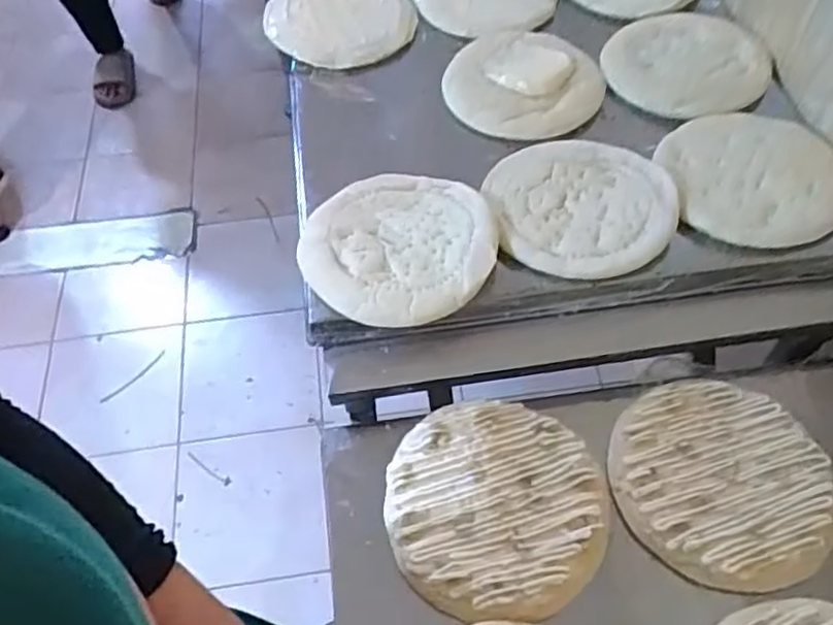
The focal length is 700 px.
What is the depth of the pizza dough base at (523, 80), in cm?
91.4
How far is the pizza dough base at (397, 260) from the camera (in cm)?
72.7
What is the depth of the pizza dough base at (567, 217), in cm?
76.6
